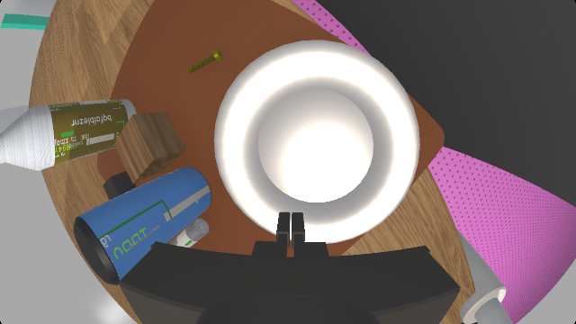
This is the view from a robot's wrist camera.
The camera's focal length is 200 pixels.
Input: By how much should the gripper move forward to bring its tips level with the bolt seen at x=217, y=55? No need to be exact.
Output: 4 cm or so.
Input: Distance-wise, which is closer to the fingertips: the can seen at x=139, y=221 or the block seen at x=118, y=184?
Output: The can is nearer.
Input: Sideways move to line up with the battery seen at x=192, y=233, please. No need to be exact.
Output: Approximately 11 cm left.
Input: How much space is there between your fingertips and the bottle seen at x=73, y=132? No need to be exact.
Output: Close to 22 cm.
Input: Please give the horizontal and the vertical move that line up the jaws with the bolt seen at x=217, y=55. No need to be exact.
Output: Roughly 7 cm left and 13 cm up.
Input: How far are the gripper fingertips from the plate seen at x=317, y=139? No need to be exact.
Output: Around 7 cm to the plate seen at x=317, y=139.
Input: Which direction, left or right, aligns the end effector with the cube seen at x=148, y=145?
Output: left
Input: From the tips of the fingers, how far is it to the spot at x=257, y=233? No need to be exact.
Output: About 8 cm.
